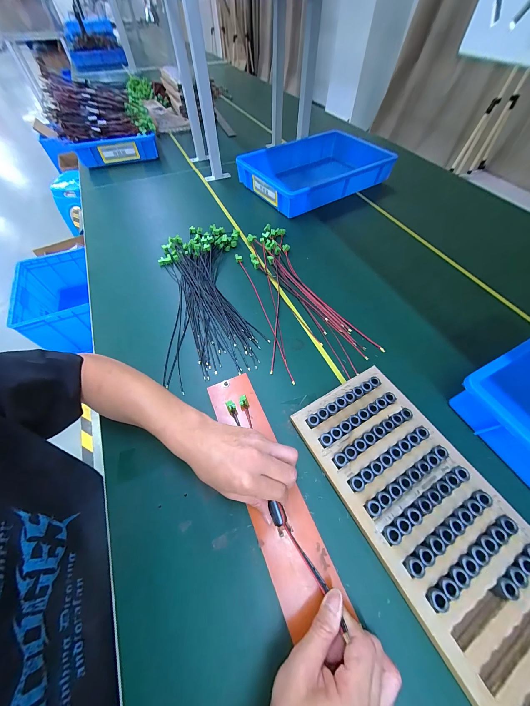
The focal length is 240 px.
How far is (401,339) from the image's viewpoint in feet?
1.565

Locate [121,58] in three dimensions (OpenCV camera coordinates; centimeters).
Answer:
(-76.9, -157.4, 127.2)

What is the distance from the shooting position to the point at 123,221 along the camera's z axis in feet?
2.815

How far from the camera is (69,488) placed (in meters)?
0.305

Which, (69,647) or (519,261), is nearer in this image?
(69,647)

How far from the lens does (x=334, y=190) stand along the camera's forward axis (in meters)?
0.696

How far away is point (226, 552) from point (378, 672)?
0.177m

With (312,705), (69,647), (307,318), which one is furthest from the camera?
(307,318)

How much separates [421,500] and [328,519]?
4.68 inches

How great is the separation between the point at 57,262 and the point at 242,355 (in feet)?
3.381

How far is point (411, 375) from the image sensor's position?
42.5cm

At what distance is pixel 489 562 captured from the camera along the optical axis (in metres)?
0.266

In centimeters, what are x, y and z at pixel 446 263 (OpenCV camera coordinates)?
(43.8, -21.5, 57.4)

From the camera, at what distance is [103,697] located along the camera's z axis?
9.08 inches

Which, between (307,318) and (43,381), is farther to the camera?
(307,318)

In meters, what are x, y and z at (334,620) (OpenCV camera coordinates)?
(0.068, 0.261, 0.232)

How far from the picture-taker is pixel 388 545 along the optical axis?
0.279 meters

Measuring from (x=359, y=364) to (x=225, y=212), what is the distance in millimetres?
573

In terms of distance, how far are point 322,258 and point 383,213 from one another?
0.255 m

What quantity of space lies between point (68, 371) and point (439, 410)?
1.838ft

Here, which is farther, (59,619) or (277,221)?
(277,221)

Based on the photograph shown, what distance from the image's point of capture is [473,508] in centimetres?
29.3

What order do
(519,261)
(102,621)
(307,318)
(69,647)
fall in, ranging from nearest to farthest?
(69,647), (102,621), (307,318), (519,261)
